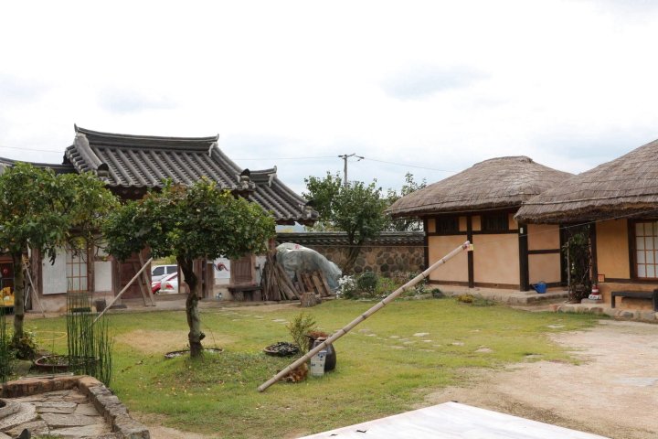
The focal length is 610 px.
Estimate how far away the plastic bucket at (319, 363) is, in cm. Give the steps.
Edge pixels: (321, 350), (318, 376)
True size ≈ 30.3 cm
Apparent size = √((321 - 318)² + (376 - 350)²) = 26 px
Depth = focal length · true size / apparent size = 610 · 30.3 / 26 = 710.9 cm
